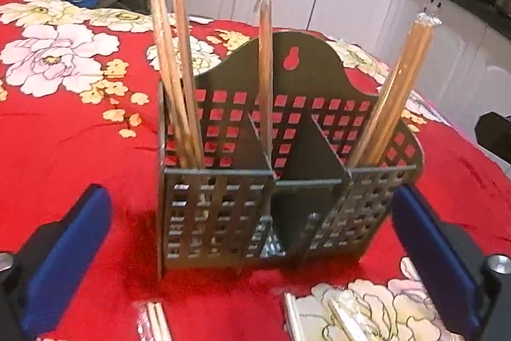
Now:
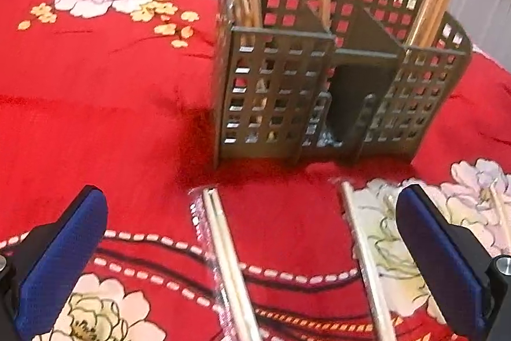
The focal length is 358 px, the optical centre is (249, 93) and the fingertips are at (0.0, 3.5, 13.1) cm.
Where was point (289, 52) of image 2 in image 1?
[226, 187]
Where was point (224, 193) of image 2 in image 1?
[168, 306]
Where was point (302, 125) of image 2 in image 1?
[244, 242]
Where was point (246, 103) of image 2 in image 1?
[185, 228]
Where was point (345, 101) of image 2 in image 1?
[290, 208]
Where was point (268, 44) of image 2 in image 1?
[205, 182]
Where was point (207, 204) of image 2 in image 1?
[151, 318]
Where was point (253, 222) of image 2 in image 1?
[196, 335]
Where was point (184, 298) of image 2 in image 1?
out of view
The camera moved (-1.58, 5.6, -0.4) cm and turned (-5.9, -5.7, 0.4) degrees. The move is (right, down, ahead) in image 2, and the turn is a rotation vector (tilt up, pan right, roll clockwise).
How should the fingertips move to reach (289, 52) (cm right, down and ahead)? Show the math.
Same point in image 1: (226, 187)
Lens distortion: small
Corrected for the turn = (226, 187) rotated by (5.9, 5.7, -0.4) degrees = (262, 148)
Disparity in y = 148 - 52 = 96 px
Pixels from centre = 148 - 93 = 55 px
Depth = (focal length × move down - pixels from centre × move ahead) / disparity = (358 × 5.6 - 55 × (-0.4)) / 96 = (2004.8 - (-22)) / 96 = 2026.8 / 96 = 21.1 cm
Right of the camera = (x - centre x) × depth / focal length = (289 - 249) × 21.1 / 358 = 2.4 cm
Down from the camera = (y - centre y) × depth / focal length = (52 - 93) × 21.1 / 358 = -2.4 cm
Offset = (right, down, depth) - fingertips = (2.4, -2.4, 21.1) - (0.0, 3.5, 13.1) = (2.4, -5.9, 8.0) cm
Between the fingers? no
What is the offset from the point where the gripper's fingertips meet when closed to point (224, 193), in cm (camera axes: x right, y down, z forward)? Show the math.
Same point in image 1: (168, 306)
Lens distortion: too large to triangulate
Depth ≈ 22.8 cm
Right of the camera = (x - centre x) × depth / focal length = (224 - 249) × 22.8 / 358 = -1.6 cm
Down from the camera = (y - centre y) × depth / focal length = (193 - 93) × 22.8 / 358 = 6.4 cm
Offset = (right, down, depth) - fingertips = (-1.6, 6.4, 22.8) - (0.0, 3.5, 13.1) = (-1.6, 2.9, 9.7) cm
Between the fingers? no
